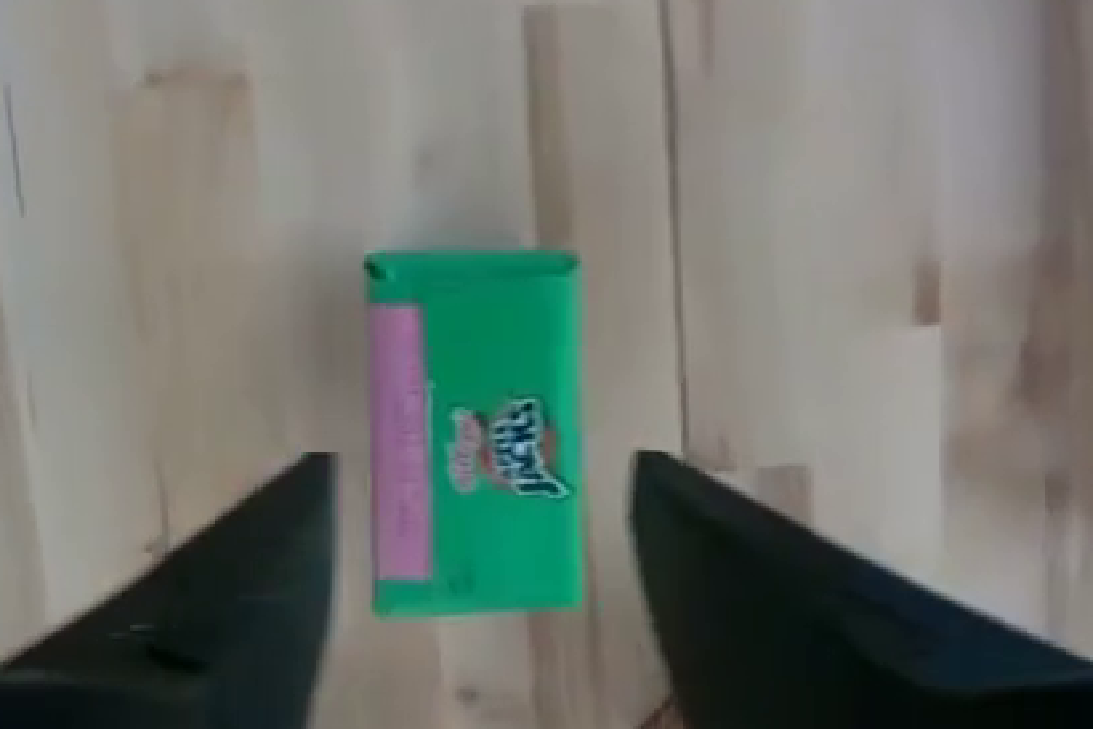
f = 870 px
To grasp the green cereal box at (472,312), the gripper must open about 0.04m.
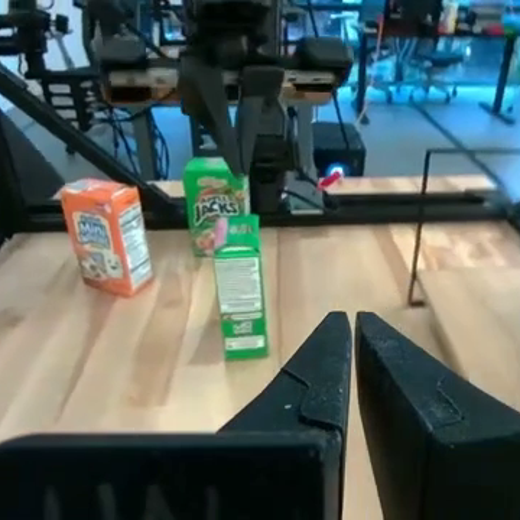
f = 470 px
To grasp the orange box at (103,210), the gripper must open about 0.08m.
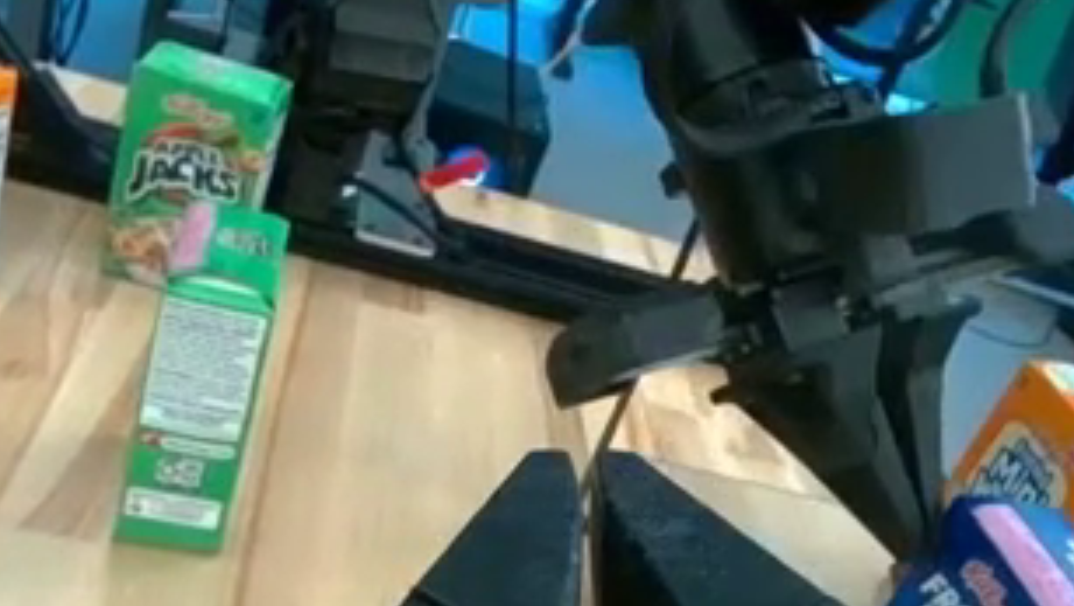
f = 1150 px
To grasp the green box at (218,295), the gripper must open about 0.04m.
